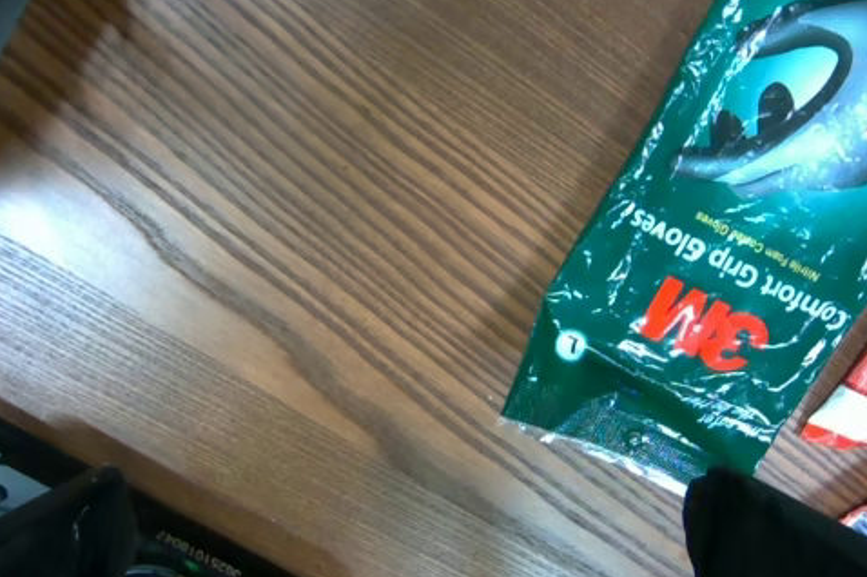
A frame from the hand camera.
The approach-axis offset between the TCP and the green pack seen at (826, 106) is 174 millimetres.
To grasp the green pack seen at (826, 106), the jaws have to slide right.
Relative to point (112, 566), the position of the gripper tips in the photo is higher.
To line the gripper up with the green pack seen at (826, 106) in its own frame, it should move 165 millimetres right and 35 millimetres up.
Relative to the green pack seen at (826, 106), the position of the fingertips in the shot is lower.
